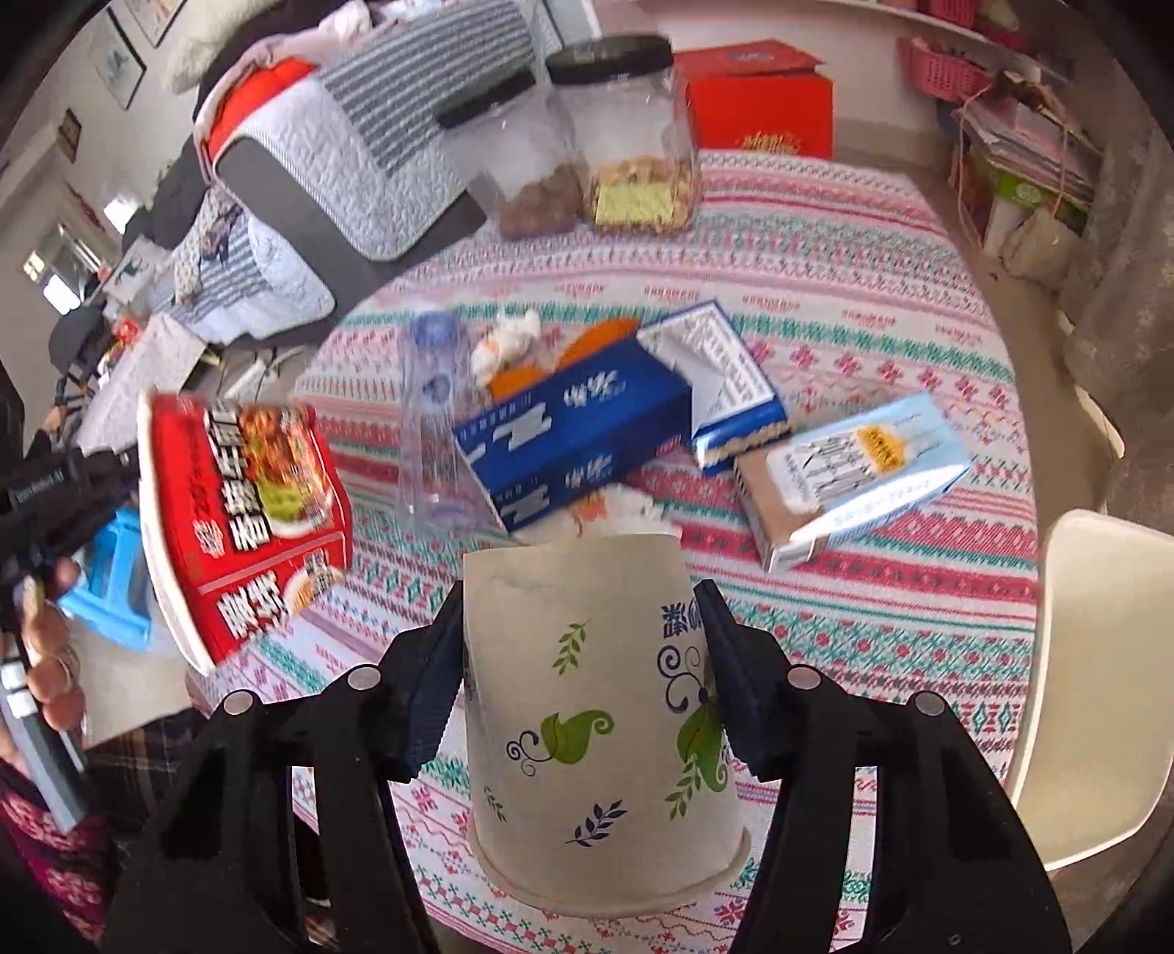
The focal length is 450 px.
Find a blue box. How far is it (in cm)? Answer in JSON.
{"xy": [617, 409], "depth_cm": 20.6}
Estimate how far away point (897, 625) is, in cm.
18.0
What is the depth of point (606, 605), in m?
0.089
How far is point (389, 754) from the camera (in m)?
0.061
